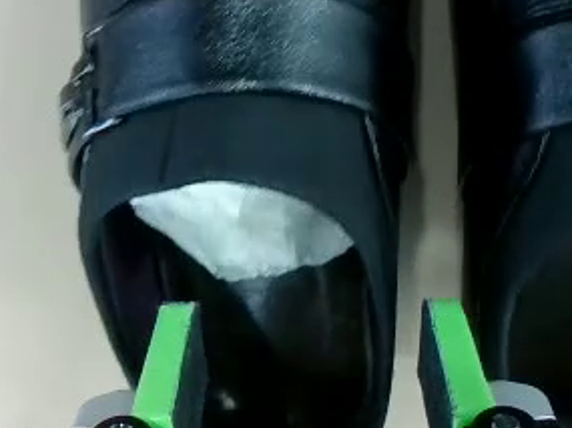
Depth check: is the spot at pixel <79, 342> in front of the spot at pixel <231, 220> from the camera's point of view? no
Depth check: is the spot at pixel <340, 67> in front of the spot at pixel <51, 274> from the camera's point of view? yes
Depth check: is the spot at pixel <424, 119> in front of the spot at pixel <269, 185> from the camera's point of view? no
I need to know if the spot at pixel <15, 165> is closer than 0.52 m to the camera. yes
Tell me the distance between the spot at pixel <269, 185> and the spot at pixel <15, 165>. Use m. 0.143 m
